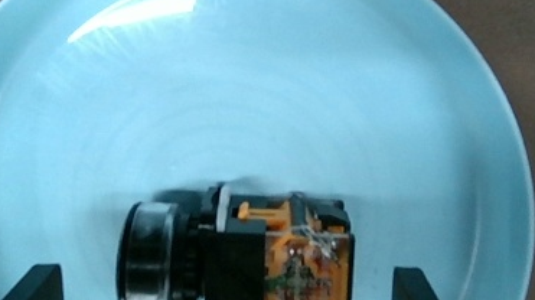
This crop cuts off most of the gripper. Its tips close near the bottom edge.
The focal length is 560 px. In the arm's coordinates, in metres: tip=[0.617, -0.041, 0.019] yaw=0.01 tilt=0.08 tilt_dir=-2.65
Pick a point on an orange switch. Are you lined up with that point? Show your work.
Orange switch: at (267, 263)
Where the gripper would land: (227, 298)
Offset right in the image ≈ 0.013 m
Offset up in the image ≈ 0.014 m
Image right, in the arm's axes = (cos(yaw), sin(yaw)) = (cos(0.01), sin(0.01)) = (1.000, 0.010)
Image up, in the arm's axes = (-sin(yaw), cos(yaw)) = (-0.010, 1.000)
Move = offset right × image right + offset up × image up = 0.013 × (1.000, 0.010) + 0.014 × (-0.010, 1.000) = (0.013, 0.014) m
Target = tip + move = (0.617, -0.041) + (0.013, 0.014) = (0.630, -0.027) m
Length of the move = √(0.013² + 0.014²) = 0.019 m
Lined up (within 0.02 m)? 0.019 < 0.02, so yes
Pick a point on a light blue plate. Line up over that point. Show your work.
Light blue plate: at (230, 52)
Where the gripper would land: (227, 298)
Offset right in the image ≈ 0.002 m
Offset up in the image ≈ 0.071 m
Image right, in the arm's axes = (cos(yaw), sin(yaw)) = (cos(0.01), sin(0.01)) = (1.000, 0.010)
Image up, in the arm's axes = (-sin(yaw), cos(yaw)) = (-0.010, 1.000)
Move = offset right × image right + offset up × image up = 0.002 × (1.000, 0.010) + 0.071 × (-0.010, 1.000) = (0.001, 0.071) m
Target = tip + move = (0.617, -0.041) + (0.001, 0.071) = (0.618, 0.030) m
Length of the move = √(0.001² + 0.071²) = 0.071 m
Lined up to begin with (within 0.02 m)? 0.071 ≥ 0.02, so no
